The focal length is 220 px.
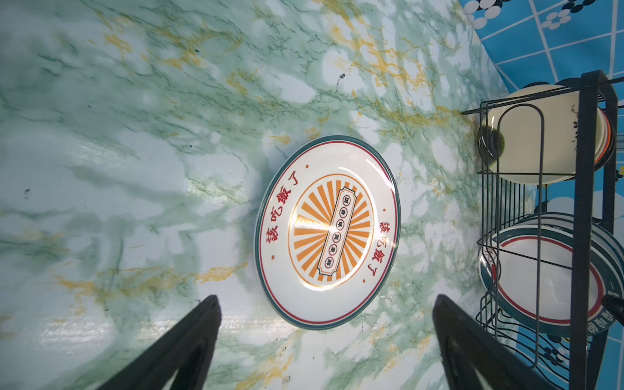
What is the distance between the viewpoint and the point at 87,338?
13.5 centimetres

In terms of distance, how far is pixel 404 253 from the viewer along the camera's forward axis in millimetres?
314

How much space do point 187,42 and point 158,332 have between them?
196 millimetres

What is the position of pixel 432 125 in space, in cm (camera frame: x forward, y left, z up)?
(34.1, -17.1, 8.5)

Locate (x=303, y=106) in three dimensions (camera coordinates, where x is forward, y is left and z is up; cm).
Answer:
(21.4, 1.9, 7.1)

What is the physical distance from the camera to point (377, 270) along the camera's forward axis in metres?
0.26

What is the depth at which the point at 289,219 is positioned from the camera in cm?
20.3

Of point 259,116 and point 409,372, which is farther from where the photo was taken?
point 409,372

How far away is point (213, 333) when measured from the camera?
91 mm

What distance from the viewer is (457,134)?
38.7cm

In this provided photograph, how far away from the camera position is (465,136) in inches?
15.95

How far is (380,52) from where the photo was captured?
271mm

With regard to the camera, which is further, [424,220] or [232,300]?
[424,220]

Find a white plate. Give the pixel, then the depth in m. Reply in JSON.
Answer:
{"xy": [327, 233], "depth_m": 0.227}

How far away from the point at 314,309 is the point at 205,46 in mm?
233

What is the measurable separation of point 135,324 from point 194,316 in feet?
0.37

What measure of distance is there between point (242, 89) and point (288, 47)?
6.1cm

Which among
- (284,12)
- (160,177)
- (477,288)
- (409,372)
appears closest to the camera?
(160,177)
